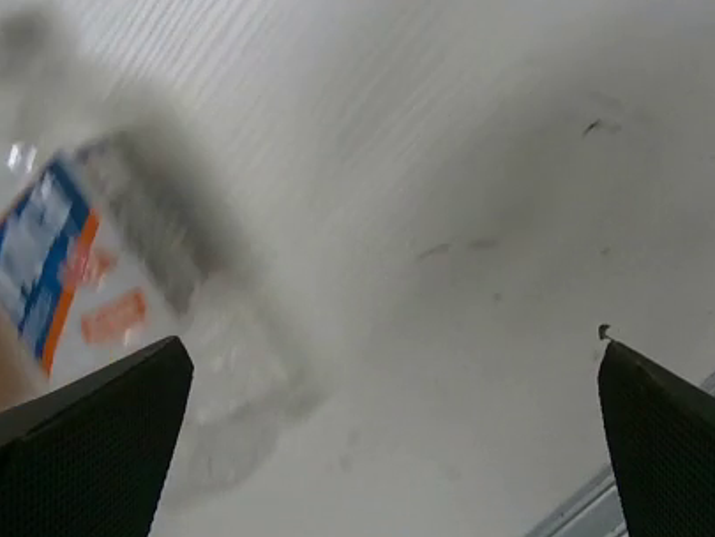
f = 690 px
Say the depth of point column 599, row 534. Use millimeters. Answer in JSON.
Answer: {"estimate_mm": 349}
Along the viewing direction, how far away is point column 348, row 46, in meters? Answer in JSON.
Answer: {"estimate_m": 0.270}
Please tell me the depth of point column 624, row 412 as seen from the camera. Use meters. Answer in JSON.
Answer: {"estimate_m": 0.127}
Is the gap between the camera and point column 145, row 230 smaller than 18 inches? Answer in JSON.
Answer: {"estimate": true}
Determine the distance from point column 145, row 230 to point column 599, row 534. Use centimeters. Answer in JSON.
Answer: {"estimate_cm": 27.1}
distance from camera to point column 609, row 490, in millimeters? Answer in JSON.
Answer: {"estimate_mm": 339}
